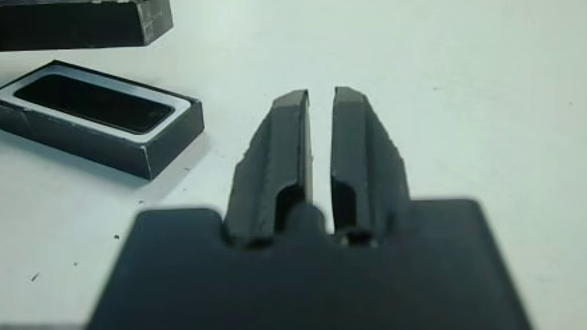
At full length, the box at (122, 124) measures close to 11.0 cm.
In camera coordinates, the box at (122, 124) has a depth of 21.0 cm.
